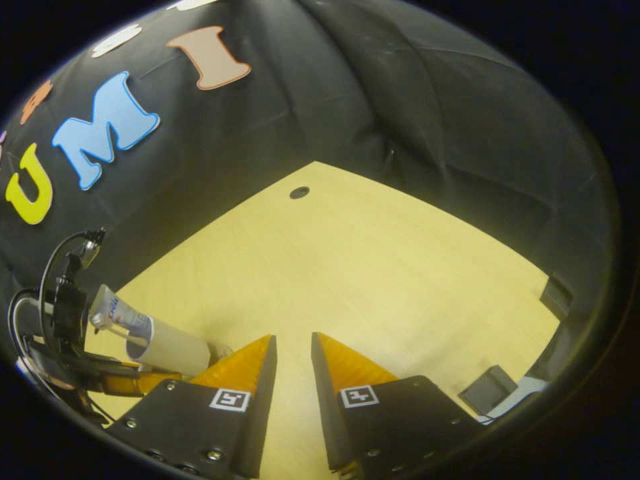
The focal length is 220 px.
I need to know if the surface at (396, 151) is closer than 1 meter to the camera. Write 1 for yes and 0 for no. 1
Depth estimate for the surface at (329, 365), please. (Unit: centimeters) 9.7 centimeters
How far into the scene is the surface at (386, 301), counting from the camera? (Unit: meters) 0.267 meters
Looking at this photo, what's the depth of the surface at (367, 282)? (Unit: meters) 0.299 meters
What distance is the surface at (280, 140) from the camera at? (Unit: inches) 23.4 inches
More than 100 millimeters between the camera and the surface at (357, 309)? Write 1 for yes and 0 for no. 1
